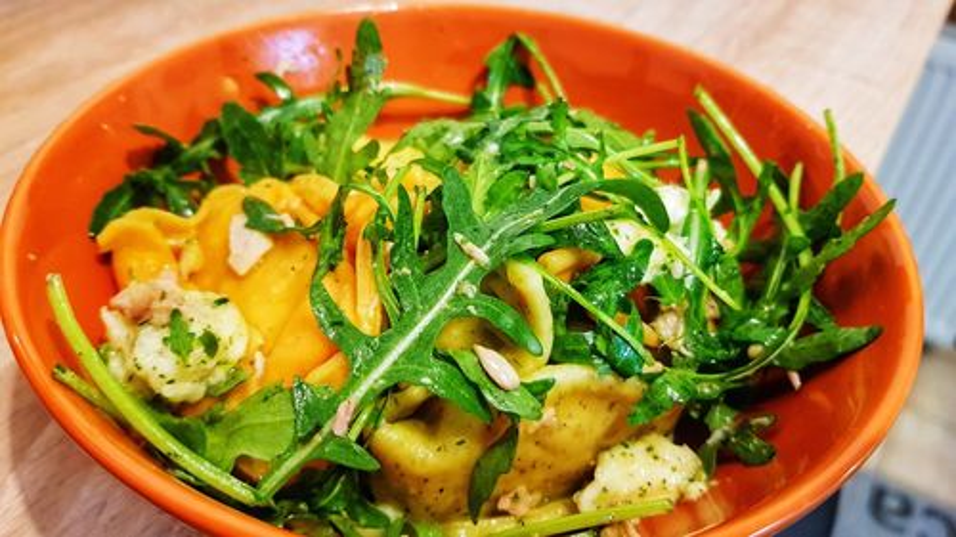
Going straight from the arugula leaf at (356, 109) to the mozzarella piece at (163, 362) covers 9.3 centimeters.
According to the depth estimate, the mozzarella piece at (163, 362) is 29.0 centimeters from the camera.
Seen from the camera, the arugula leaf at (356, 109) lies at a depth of 35.0 centimeters.
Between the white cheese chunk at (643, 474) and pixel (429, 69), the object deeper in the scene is pixel (429, 69).
